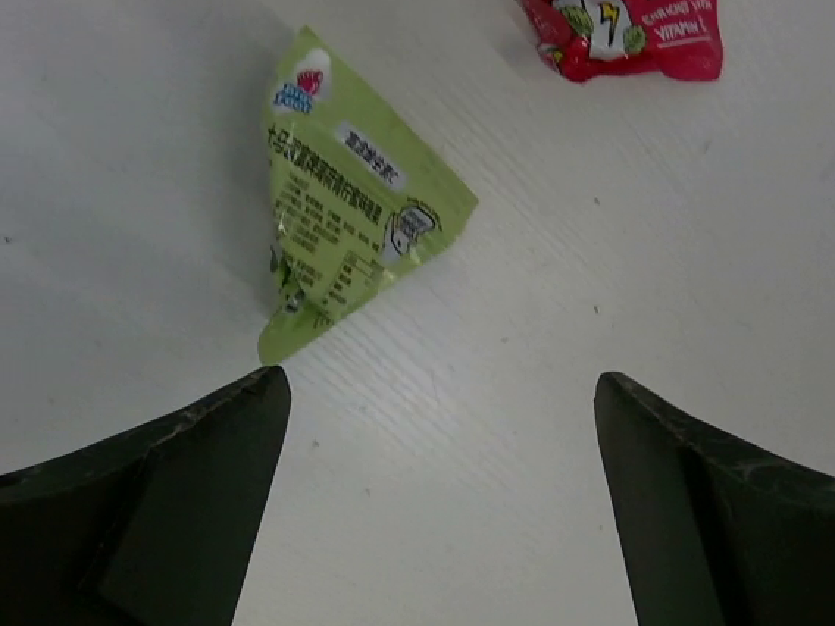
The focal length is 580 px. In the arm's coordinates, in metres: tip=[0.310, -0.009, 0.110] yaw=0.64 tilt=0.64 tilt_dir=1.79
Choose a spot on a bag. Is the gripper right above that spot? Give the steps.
Bag: at (609, 18)
Where the gripper would land: (382, 296)
Offset right in the image ≈ 0.078 m
Offset up in the image ≈ 0.100 m
Image right, in the arm's axes = (cos(yaw), sin(yaw)) = (cos(0.64), sin(0.64)) = (0.802, 0.597)
Image up, in the arm's axes = (-sin(yaw), cos(yaw)) = (-0.597, 0.802)
Move = offset right · image right + offset up · image up = 0.078 · (0.802, 0.597) + 0.100 · (-0.597, 0.802) = (0.003, 0.127) m
New position = tip + move = (0.310, -0.009) + (0.003, 0.127) = (0.313, 0.118) m
Distance to move = √(0.003² + 0.127²) = 0.127 m
Lined up (within 0.02 m)? 0.127 ≥ 0.02, so no
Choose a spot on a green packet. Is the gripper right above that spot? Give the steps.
Green packet: at (371, 203)
Where the gripper would land: (382, 296)
Offset right in the image ≈ -0.006 m
Offset up in the image ≈ 0.039 m
Image right, in the arm's axes = (cos(yaw), sin(yaw)) = (cos(0.64), sin(0.64)) = (0.802, 0.597)
Image up, in the arm's axes = (-sin(yaw), cos(yaw)) = (-0.597, 0.802)
Move = offset right · image right + offset up · image up = -0.006 · (0.802, 0.597) + 0.039 · (-0.597, 0.802) = (-0.028, 0.028) m
New position = tip + move = (0.310, -0.009) + (-0.028, 0.028) = (0.282, 0.019) m
Distance to move = √((-0.028)² + 0.028²) = 0.040 m
Lined up (within 0.02 m)? 0.040 ≥ 0.02, so no
